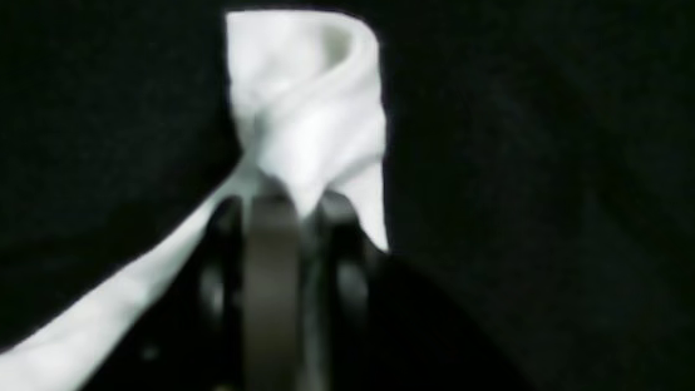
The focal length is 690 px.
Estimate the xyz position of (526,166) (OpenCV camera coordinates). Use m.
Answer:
(0.030, -0.005, 0.121)

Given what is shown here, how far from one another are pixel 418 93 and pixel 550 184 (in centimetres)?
2.8

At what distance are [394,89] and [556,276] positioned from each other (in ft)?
0.140

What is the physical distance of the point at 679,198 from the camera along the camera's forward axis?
0.124m

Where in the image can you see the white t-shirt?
(307, 103)

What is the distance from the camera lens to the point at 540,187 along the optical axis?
12.1cm

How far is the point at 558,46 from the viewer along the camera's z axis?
0.122m

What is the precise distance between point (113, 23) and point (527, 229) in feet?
0.254

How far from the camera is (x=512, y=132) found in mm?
121

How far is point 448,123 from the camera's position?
119 mm

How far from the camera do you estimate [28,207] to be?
110 millimetres

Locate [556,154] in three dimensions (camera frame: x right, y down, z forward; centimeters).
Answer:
(3.5, -0.7, 12.2)

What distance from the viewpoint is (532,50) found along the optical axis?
0.121 m

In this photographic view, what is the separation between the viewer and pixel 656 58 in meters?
0.124

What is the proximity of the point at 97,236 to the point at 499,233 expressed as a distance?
0.068 meters
